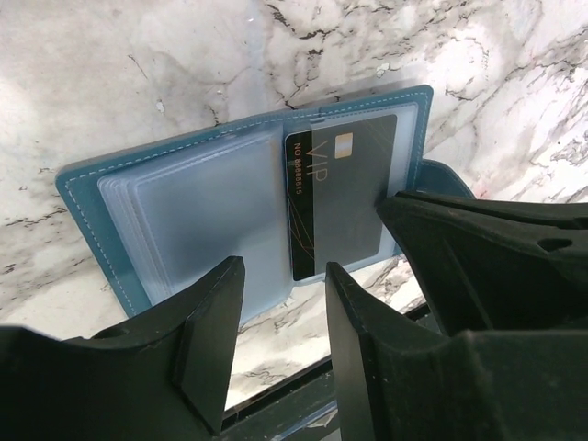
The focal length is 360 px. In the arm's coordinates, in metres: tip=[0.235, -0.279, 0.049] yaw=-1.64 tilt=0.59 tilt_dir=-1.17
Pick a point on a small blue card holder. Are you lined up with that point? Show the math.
Small blue card holder: pixel (252, 202)
Going straight down, the gripper lands at: (259, 243)
Gap right in the picture ≈ -0.002 m
Gap up in the picture ≈ 0.023 m
Picture right, in the arm's axes = (cos(yaw), sin(yaw)) = (cos(-1.64), sin(-1.64)) = (-0.069, -0.998)
Picture up, in the arm's axes = (-sin(yaw), cos(yaw)) = (0.998, -0.069)
Move = gap right * picture right + gap up * picture up = -0.002 * (-0.069, -0.998) + 0.023 * (0.998, -0.069) = (0.023, 0.000) m
Target = tip + move = (0.235, -0.279) + (0.023, 0.000) = (0.258, -0.279) m
Distance to move = sqrt(0.023^2 + 0.000^2) = 0.023 m
Lined up (within 0.02 m)? 0.023 >= 0.02, so no
